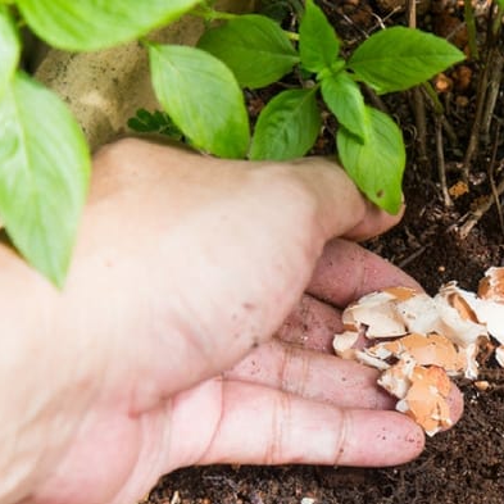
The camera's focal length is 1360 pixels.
**Question:** am i right that the surface at (x=381, y=184) is further from camera than the green leaf at (x=35, y=172)
Write 1 for yes and 0 for no.
**Answer:** 1

**Question:** Distance between the green leaf at (x=35, y=172) and the surface at (x=381, y=184) please
Measure in m. Number only.
**Answer:** 0.101

**Question:** How far off is the surface at (x=89, y=473) from whoever took this picture? Measure in m. Number only.
**Answer:** 0.373

**Question:** quick q: the surface at (x=409, y=487) under 0.58m from the cam? Write 1 for yes and 0 for no.
**Answer:** 1

